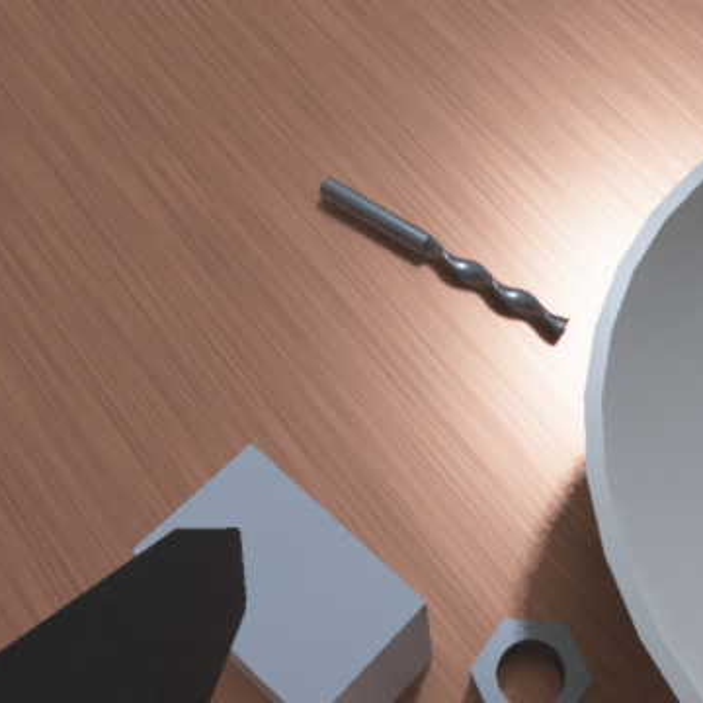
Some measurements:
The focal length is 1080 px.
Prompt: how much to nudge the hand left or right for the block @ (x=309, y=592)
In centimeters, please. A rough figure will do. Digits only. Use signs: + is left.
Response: 3

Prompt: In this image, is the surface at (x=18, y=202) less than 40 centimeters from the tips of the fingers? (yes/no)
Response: Yes.

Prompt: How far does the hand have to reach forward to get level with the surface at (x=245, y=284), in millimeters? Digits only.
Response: 130

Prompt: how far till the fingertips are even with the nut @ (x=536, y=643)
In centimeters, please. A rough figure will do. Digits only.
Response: 7

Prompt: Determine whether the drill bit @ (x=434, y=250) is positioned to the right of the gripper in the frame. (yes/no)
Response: No.

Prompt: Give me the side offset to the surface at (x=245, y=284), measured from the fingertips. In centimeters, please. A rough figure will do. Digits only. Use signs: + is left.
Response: 6

